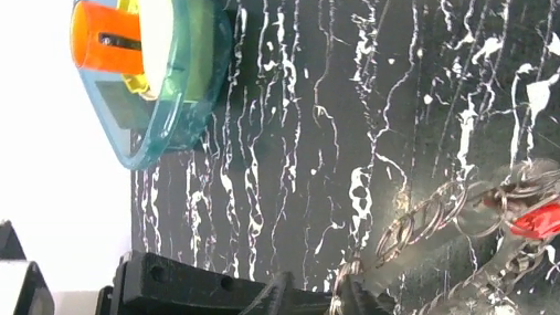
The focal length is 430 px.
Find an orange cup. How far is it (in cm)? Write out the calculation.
Pixel: (105, 34)
Endpoints: (104, 70), (112, 8)
Size in pixels = sqrt((112 - 104)^2 + (70 - 8)^2) = 63 px
True size: about 8.0 cm
Depth = focal length * true size / size in pixels = 430 * 8.0 / 63 = 54.6 cm
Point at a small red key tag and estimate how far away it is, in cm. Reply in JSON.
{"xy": [550, 220], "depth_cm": 17.5}
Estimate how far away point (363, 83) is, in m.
0.365
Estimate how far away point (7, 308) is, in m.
0.128
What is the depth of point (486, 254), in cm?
29.7
